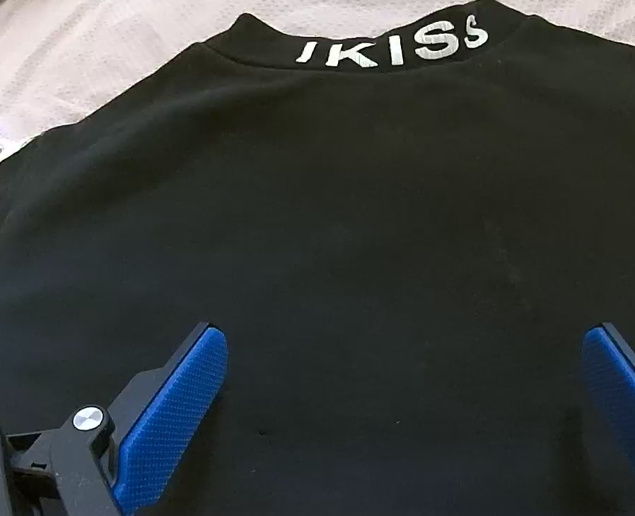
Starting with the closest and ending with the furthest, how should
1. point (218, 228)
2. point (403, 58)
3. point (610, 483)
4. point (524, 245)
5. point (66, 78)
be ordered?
point (610, 483)
point (524, 245)
point (218, 228)
point (403, 58)
point (66, 78)

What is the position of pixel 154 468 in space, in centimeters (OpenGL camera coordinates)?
(-3.6, -4.4, -8.0)

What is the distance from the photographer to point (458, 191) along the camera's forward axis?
0.140 m

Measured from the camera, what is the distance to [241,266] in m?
0.141

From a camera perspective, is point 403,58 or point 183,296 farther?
point 403,58

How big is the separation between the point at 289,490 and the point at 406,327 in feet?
0.187

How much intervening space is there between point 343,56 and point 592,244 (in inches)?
5.21

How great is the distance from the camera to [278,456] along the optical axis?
110 mm

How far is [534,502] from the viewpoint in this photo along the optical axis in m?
0.090

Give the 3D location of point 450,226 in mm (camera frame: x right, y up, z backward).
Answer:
(42, 10, -134)

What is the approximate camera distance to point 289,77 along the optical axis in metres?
0.177

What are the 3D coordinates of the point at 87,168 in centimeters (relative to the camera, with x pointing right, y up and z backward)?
(-10.4, 3.6, -17.2)

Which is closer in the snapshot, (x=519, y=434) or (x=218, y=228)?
(x=519, y=434)

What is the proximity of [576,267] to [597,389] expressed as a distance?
0.145 ft

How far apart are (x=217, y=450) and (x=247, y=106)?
12.9 cm

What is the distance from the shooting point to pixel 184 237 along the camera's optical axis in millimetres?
150

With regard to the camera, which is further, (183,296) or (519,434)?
(183,296)

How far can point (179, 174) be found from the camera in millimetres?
165

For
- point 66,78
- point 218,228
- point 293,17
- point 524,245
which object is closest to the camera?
point 524,245

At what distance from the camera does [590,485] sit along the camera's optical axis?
0.088 m

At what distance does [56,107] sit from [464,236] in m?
0.252

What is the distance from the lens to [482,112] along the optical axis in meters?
0.154
